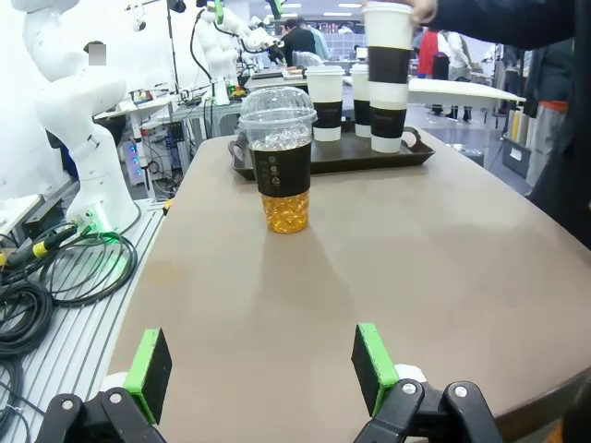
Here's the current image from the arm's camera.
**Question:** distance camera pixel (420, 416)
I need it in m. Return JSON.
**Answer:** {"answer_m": 0.091}

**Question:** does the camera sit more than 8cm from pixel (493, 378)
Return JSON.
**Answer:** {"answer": true}

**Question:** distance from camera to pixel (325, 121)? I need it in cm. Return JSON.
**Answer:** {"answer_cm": 61.2}

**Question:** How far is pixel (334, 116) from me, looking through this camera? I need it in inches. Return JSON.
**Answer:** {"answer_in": 23.8}

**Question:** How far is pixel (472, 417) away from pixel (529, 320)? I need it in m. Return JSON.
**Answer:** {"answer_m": 0.215}

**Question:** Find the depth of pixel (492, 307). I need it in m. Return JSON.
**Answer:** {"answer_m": 0.253}

